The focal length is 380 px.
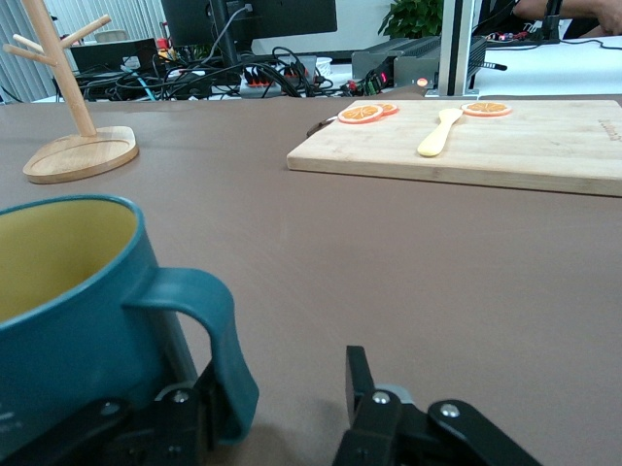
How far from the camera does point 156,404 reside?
114 millimetres

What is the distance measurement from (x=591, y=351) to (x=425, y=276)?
0.090 metres

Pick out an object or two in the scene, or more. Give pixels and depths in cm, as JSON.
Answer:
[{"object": "cup", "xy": [68, 301], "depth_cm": 8.9}]

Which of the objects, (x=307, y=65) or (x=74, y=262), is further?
(x=307, y=65)

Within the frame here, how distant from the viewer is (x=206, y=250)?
0.284 m

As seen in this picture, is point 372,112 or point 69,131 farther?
point 69,131

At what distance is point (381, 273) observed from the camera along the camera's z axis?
240 millimetres

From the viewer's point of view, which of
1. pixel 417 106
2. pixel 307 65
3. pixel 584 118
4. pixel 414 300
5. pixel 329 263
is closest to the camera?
pixel 414 300

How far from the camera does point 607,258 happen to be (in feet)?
0.755

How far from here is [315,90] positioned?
739mm

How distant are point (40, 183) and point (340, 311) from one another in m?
0.431

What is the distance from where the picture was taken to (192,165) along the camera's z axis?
17.66 inches

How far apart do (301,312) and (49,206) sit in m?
0.133

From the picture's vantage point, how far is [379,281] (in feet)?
0.771

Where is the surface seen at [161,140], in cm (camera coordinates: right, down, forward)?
(-22.7, -14.4, 55.9)

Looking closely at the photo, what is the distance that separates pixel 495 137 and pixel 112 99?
89.8 cm

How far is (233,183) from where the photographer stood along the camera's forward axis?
0.389m

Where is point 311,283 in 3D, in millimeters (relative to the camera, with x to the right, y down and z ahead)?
(-2, 30, 239)
